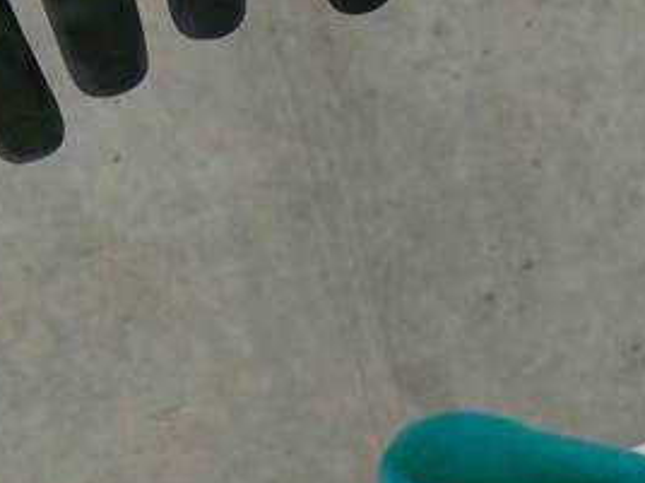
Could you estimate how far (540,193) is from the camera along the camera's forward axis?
72.7 centimetres

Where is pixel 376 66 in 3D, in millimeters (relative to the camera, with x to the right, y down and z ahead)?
(40, -124, 697)

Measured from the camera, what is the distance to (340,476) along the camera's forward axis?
0.69 meters

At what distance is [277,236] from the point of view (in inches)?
26.69

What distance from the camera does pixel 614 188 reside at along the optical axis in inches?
29.18

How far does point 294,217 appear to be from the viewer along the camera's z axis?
0.68 m

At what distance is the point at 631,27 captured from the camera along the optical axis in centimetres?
74.6

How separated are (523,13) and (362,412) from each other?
322mm

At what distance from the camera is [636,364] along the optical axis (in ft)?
2.44

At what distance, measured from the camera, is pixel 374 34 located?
2.287 ft

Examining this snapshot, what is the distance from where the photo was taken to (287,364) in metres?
0.68

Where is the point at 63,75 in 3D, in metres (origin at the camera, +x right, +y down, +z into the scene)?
(-0.167, -0.106, 0.645)

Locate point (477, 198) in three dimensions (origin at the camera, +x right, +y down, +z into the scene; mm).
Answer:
(117, -31, 714)

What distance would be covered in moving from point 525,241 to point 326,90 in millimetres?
189

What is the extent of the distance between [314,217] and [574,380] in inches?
9.66

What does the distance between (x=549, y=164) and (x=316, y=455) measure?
0.933ft

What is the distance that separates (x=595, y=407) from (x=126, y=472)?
366 millimetres

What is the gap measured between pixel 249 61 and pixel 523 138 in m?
0.21
